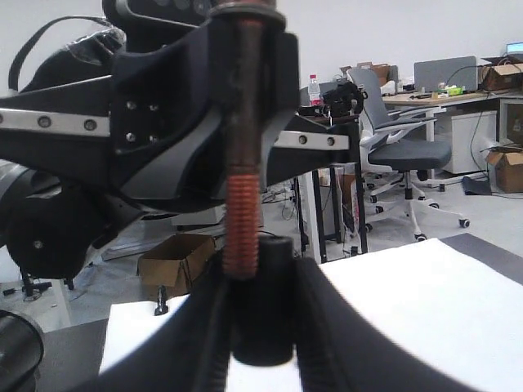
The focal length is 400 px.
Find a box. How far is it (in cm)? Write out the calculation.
Pixel: (507, 163)
Opposite edges: (505, 149), (505, 192)
Apparent span = 192 − 149 = 43 px
Physical span ≈ 31.7 cm
Depth = focal length × physical span ÷ apparent span = 400 × 31.7 ÷ 43 = 294.9 cm
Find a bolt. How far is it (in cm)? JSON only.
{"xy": [44, 122], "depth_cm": 14.5}
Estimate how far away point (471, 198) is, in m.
2.87
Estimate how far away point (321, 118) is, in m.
2.00
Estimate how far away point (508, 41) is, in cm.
382.1
